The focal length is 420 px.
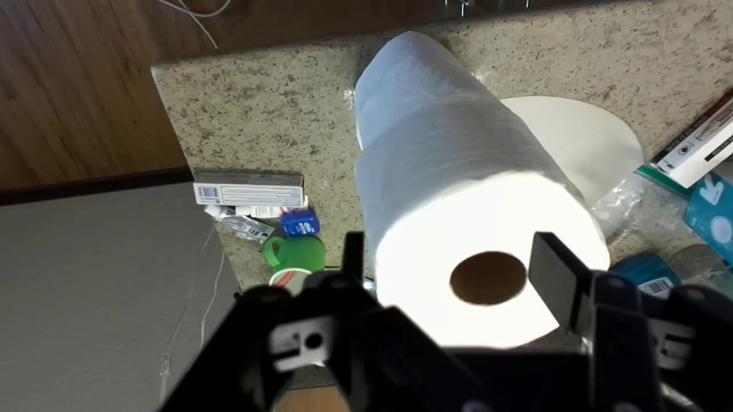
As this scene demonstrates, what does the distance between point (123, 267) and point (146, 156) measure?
1.858ft

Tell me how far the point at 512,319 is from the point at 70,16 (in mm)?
1575

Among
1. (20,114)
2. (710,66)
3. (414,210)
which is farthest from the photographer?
(20,114)

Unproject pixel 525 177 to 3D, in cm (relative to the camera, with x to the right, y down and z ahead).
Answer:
(7.4, -1.4, 19.8)

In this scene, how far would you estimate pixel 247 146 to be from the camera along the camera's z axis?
56.1cm

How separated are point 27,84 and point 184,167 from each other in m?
0.54

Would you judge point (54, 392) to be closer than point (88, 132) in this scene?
Yes

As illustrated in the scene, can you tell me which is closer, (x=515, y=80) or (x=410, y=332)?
(x=410, y=332)

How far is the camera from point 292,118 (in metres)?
0.54

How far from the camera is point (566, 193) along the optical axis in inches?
7.94

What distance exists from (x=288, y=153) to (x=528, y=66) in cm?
32.3

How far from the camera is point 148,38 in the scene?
51.91 inches

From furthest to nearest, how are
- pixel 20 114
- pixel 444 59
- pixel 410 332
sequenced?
pixel 20 114, pixel 444 59, pixel 410 332

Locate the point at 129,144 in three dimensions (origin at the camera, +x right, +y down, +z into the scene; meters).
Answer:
(-0.865, -0.224, 1.517)

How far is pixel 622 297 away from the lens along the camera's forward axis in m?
0.11

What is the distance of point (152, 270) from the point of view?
3.588ft

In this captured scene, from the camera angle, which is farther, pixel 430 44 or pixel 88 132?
pixel 88 132

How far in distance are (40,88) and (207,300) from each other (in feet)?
3.52

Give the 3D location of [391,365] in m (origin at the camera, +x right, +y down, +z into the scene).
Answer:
(0.004, 0.032, 0.083)

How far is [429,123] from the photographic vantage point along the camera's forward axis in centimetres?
26.3

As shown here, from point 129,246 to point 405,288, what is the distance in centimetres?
120.2

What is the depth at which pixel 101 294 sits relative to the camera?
1.04 meters

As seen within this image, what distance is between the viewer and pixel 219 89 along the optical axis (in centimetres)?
51.6
